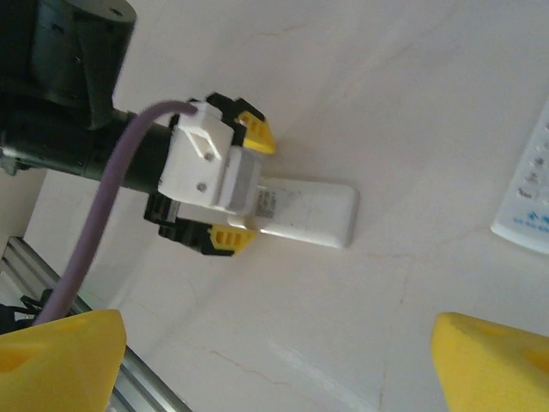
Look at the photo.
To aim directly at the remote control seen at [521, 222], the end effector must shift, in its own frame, down.
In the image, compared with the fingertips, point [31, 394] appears lower.
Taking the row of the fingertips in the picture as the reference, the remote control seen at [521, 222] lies above it.
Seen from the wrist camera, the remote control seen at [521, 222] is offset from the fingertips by 14.9 cm to the right.
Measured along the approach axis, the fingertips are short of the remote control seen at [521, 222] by 11.0 cm.
